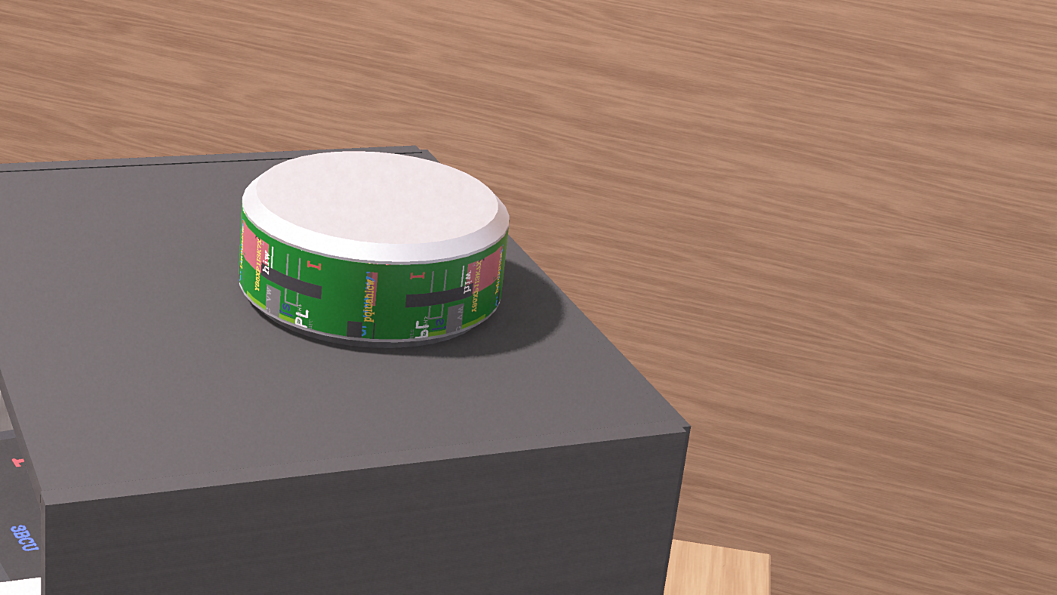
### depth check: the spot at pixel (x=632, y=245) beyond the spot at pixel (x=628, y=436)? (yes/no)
yes

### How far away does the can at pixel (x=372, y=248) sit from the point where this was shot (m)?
0.561 m

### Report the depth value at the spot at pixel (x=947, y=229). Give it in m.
2.444 m

